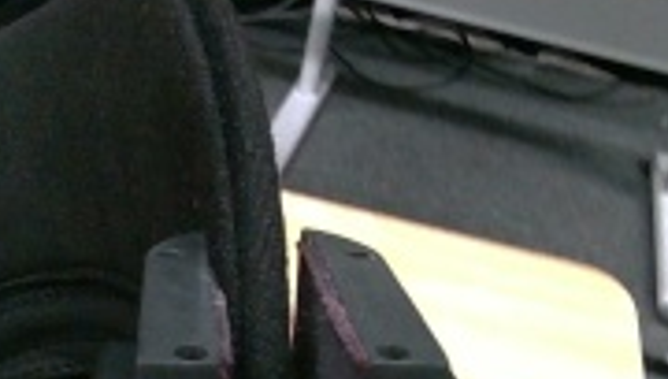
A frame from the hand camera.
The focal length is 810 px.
[request] Of the surface at (391, 27) and the surface at (324, 105), which is a longer way from the camera? Answer in JSON.
[reply] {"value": "surface at (391, 27)"}
[request] Of the surface at (588, 87) and the surface at (462, 313), which is a longer way from the camera? Answer in JSON.
[reply] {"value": "surface at (588, 87)"}
[request] Of the surface at (569, 94) and the surface at (372, 310), which is a longer way from the camera? Answer in JSON.
[reply] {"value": "surface at (569, 94)"}
[request] Please tell me the depth of the surface at (413, 87) as seen from the camera. Measure in meters. Round it. Answer in JSON.
[reply] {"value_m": 1.9}
[request] Not the pixel distance, the real one: how far is the surface at (569, 94) from the surface at (324, 105) (meters)? Round it. Answer in JSON.
[reply] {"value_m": 0.6}
[request] How distant is the surface at (462, 313) from the surface at (588, 87) (meters)? Round it. Answer in JSON.
[reply] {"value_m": 1.7}
